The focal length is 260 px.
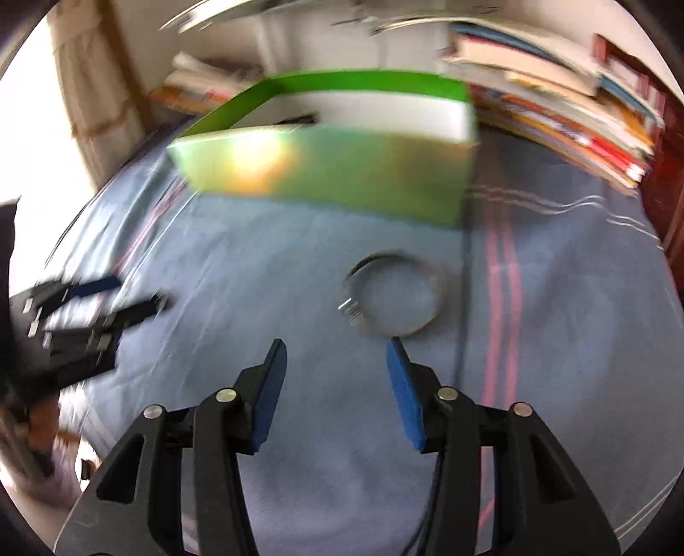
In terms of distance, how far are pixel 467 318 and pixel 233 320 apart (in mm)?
150

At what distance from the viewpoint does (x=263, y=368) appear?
8.7 centimetres

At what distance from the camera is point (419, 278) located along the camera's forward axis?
0.165 metres

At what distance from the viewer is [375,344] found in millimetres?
145

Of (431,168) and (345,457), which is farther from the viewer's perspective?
(431,168)

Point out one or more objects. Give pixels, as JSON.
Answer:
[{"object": "bangle", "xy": [395, 297]}]

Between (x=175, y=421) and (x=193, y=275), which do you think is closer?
(x=175, y=421)

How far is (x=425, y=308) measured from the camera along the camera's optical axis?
0.153 m

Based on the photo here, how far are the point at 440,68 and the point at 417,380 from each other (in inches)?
19.37

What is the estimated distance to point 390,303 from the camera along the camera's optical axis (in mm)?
159

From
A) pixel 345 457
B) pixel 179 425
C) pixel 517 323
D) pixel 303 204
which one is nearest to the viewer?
pixel 179 425

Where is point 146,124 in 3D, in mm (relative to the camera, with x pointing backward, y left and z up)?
(-424, 460, 369)

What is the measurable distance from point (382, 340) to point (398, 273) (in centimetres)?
4.8

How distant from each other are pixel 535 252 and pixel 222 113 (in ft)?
1.147

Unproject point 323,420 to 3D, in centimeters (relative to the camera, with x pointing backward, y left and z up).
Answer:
(-12.4, 0.8, -7.5)

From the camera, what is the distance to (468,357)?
13.1cm

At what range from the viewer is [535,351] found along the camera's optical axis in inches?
4.86

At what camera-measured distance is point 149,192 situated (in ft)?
0.958
